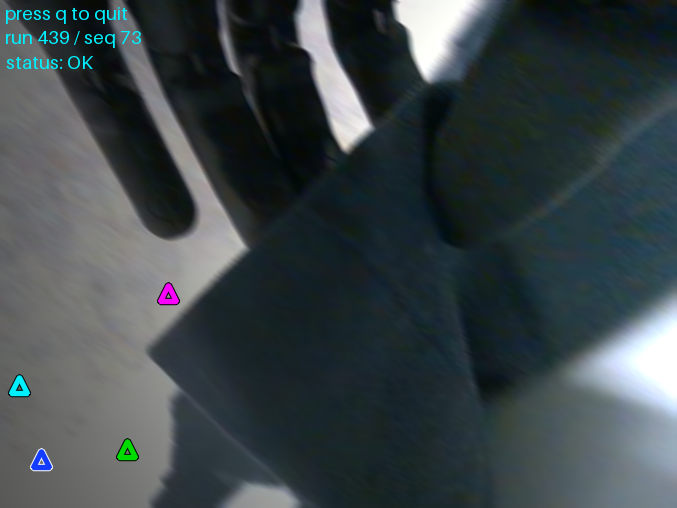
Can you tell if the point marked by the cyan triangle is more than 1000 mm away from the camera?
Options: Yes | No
No

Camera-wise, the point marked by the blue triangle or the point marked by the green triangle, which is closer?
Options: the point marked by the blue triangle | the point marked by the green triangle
the point marked by the green triangle

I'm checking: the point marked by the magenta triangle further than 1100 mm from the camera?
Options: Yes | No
No

